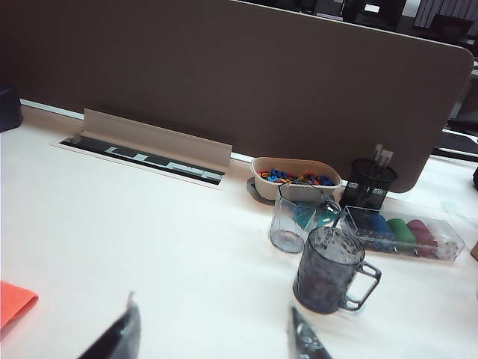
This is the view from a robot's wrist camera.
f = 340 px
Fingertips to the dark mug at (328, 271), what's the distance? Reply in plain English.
The dark mug at (328, 271) is 37.4 centimeters away.
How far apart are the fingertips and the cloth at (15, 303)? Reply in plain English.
40.2 centimeters away.
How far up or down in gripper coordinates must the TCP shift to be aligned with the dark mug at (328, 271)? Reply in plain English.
It's 25.1 centimeters down.
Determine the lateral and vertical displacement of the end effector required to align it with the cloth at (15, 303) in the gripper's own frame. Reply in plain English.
Move 25.7 centimeters left and 24.4 centimeters down.
